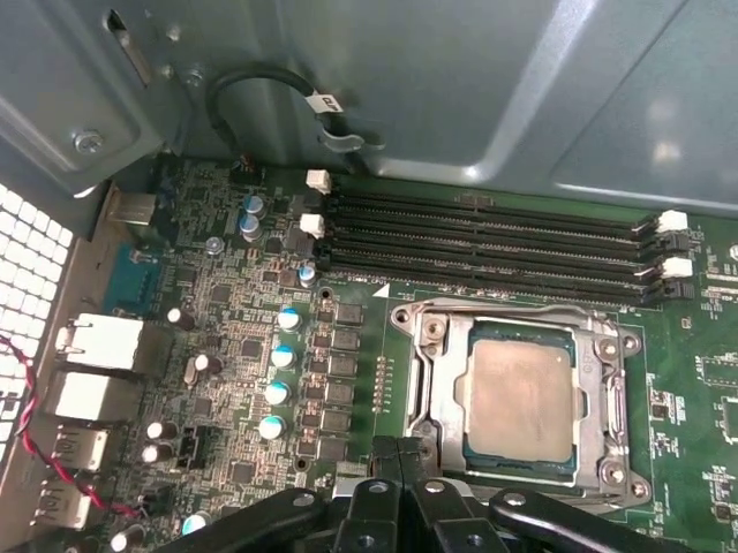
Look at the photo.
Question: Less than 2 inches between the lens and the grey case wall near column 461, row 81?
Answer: Nope.

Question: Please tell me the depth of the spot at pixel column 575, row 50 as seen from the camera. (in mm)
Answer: 131 millimetres.

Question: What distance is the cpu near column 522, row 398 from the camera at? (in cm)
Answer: 17.1 centimetres.

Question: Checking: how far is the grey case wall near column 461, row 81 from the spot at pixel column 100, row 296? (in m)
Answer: 0.151 metres.

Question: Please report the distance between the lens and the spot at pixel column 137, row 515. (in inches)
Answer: 5.8 inches.

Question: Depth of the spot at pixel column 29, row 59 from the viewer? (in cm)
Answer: 10.5 centimetres.

